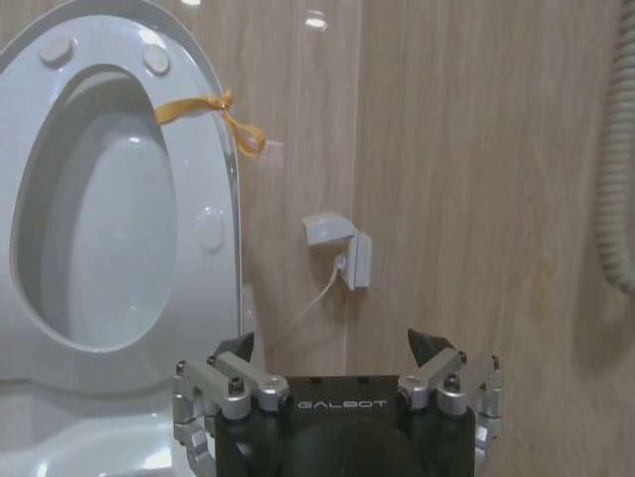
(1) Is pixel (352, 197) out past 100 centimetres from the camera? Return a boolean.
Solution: false
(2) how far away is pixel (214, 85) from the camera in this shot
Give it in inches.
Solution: I'd estimate 19.4 inches.
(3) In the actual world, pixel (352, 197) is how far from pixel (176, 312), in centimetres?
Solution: Approximately 53.1 centimetres.
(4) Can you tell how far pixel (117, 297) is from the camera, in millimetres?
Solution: It's roughly 496 millimetres from the lens.
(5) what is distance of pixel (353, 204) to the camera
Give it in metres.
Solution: Approximately 0.858 metres.
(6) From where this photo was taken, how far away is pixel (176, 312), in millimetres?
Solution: 432 millimetres, roughly.
